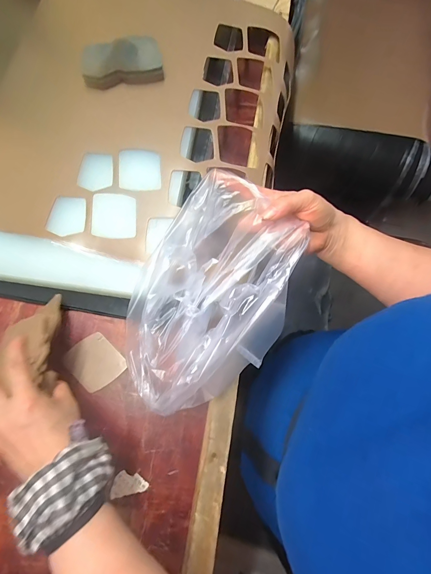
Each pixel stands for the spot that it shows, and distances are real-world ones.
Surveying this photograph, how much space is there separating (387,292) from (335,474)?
0.244 meters

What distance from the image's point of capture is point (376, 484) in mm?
178

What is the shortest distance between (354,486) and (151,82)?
56.4cm

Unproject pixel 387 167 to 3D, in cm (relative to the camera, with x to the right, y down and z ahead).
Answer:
(61.9, -42.9, 108.2)

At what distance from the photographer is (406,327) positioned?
237 millimetres

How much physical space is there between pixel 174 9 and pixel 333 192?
2.982 ft

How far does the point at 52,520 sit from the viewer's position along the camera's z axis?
247mm

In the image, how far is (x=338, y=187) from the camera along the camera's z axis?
1.211 metres

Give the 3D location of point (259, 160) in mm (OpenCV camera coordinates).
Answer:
(70, -201, 479)

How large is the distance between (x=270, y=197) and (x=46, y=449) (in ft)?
1.131

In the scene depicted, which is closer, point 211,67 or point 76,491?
point 76,491

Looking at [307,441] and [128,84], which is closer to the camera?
[307,441]

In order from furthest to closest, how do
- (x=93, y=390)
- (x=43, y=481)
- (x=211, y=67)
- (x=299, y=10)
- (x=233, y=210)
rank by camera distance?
(x=299, y=10), (x=211, y=67), (x=93, y=390), (x=233, y=210), (x=43, y=481)

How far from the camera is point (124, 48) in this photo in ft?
1.529

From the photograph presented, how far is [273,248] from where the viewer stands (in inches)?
12.50

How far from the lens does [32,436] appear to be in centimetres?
28.0

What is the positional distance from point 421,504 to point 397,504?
0.49 inches

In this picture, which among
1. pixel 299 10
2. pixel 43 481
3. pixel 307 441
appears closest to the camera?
pixel 307 441

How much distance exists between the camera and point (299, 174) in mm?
1197

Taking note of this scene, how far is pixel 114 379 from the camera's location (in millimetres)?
399

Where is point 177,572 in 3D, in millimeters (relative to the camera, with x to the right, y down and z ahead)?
(-43, 327, 345)

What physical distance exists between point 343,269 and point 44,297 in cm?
40.7

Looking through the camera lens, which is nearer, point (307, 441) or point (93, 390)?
point (307, 441)
